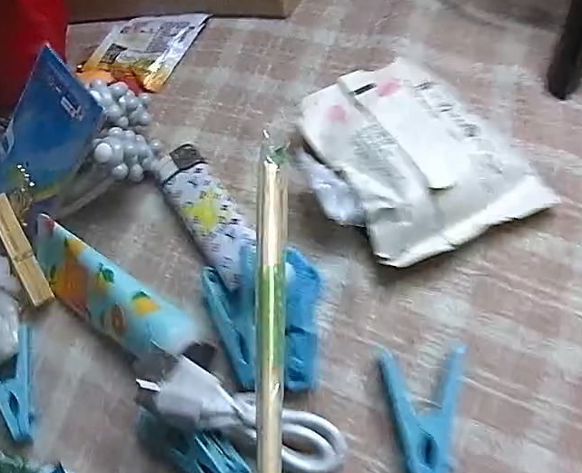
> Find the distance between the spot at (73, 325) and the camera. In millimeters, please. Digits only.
241
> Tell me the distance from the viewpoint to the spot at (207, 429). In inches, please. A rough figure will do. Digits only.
7
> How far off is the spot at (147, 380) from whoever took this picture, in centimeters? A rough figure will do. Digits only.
19
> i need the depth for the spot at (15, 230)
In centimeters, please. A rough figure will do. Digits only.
25
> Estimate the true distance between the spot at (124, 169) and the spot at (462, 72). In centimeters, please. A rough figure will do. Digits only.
16
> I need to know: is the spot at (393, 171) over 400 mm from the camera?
No.
